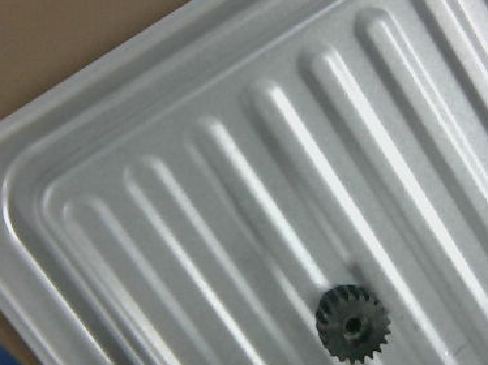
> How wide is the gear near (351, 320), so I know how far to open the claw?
2.2 cm.
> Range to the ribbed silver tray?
18.4 cm.
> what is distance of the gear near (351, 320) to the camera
18.1 cm.
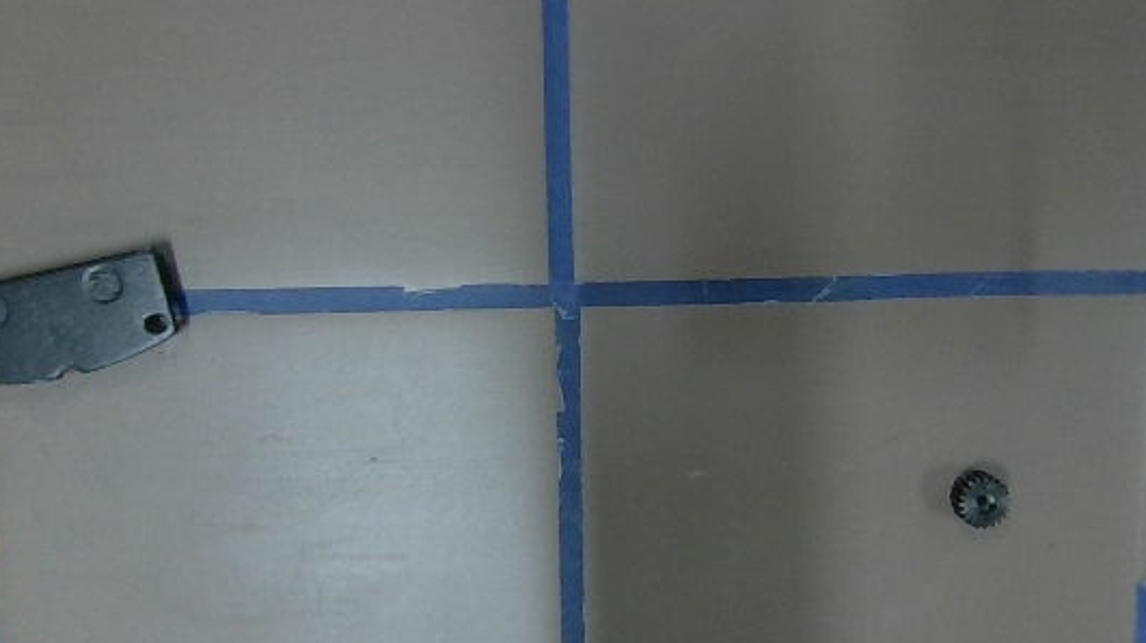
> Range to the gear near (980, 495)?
40.6 cm.
